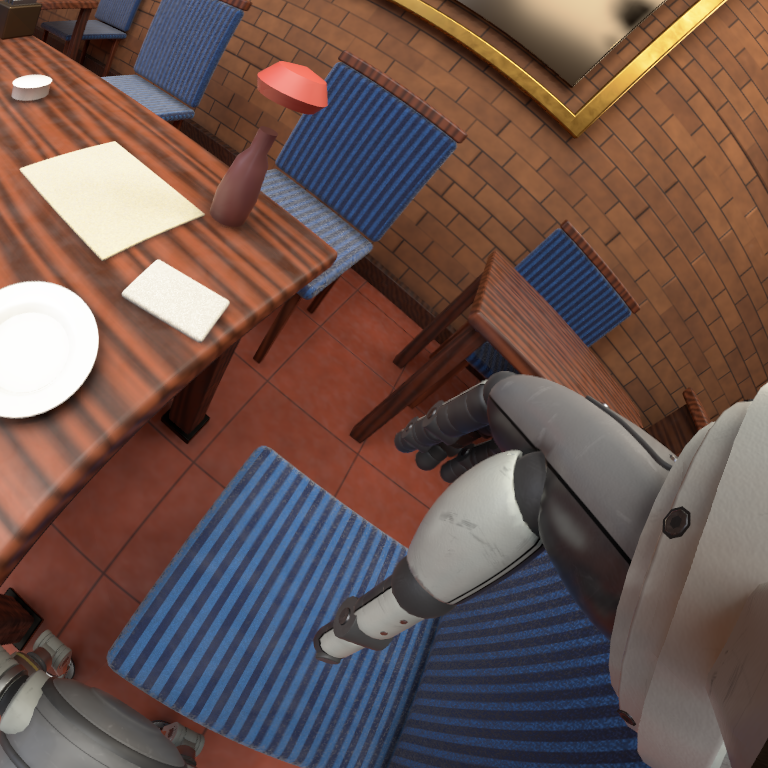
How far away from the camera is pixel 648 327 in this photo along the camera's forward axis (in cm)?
180.8

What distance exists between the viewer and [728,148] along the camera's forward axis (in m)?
1.093

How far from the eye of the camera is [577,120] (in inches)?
51.09

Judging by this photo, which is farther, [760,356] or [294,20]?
[760,356]

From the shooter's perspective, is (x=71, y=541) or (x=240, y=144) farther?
(x=240, y=144)

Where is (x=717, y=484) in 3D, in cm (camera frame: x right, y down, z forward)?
(3.9, 1.2, 3.2)

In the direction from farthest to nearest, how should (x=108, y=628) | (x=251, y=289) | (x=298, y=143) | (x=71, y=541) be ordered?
(x=298, y=143)
(x=71, y=541)
(x=108, y=628)
(x=251, y=289)

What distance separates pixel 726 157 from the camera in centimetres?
112.5

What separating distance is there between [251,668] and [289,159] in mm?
1658

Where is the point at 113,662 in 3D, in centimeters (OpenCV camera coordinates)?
(-41.5, 42.7, 37.7)

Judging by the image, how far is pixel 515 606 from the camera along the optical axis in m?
0.594

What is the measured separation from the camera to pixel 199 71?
119.6cm

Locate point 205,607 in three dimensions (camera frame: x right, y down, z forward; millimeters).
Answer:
(-297, 372, 520)

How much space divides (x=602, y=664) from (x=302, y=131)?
1773 mm

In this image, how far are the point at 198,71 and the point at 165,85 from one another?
23.8cm

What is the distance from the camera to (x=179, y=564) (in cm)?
53.8

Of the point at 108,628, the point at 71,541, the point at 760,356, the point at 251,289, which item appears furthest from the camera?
the point at 760,356

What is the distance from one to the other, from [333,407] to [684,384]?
82.56 inches

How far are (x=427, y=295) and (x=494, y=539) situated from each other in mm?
2208

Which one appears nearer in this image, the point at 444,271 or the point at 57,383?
the point at 57,383

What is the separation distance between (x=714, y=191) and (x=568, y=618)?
2.058 m

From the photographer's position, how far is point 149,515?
909 mm

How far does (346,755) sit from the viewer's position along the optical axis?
47.0 centimetres
